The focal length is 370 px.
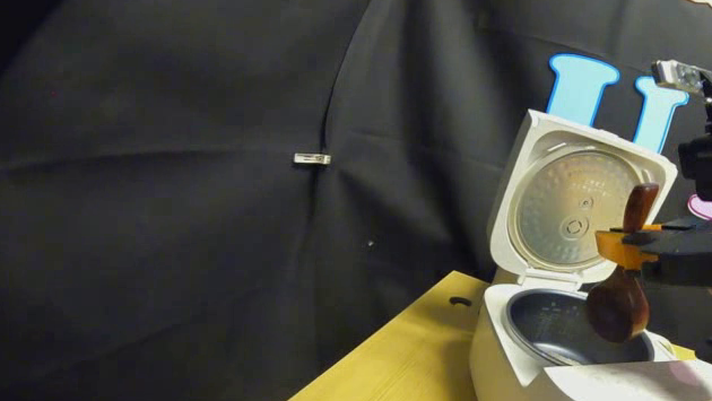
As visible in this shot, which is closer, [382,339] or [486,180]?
[382,339]

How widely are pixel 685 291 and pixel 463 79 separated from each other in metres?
0.803

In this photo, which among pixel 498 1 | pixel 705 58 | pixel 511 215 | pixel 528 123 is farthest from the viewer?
pixel 498 1

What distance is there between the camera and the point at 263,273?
2.912 ft

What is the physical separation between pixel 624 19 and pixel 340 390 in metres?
1.029

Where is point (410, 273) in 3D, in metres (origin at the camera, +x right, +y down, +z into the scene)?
(0.144, 0.223, 0.943)

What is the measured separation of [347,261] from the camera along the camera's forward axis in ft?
3.215

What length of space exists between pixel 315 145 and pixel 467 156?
1.244ft

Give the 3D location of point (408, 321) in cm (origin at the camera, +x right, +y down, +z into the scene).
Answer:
(8.6, 24.0, 59.8)

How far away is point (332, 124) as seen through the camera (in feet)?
3.048

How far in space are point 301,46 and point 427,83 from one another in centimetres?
33.0

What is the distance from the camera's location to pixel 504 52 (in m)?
0.772

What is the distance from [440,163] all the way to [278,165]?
1.270ft

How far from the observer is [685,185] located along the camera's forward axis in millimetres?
557

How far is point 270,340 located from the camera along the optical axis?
3.081 feet

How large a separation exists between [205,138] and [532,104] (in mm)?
712

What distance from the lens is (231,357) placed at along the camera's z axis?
32.78 inches

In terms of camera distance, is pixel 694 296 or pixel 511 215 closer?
pixel 511 215

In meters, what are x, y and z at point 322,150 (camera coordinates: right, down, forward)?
(-0.092, -0.147, 0.943)

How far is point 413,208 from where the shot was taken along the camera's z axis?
91.0 centimetres

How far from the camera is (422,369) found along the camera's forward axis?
1.498 ft

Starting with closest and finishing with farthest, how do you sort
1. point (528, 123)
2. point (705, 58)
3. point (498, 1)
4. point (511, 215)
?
point (528, 123) → point (511, 215) → point (705, 58) → point (498, 1)

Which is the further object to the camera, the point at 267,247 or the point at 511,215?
the point at 267,247
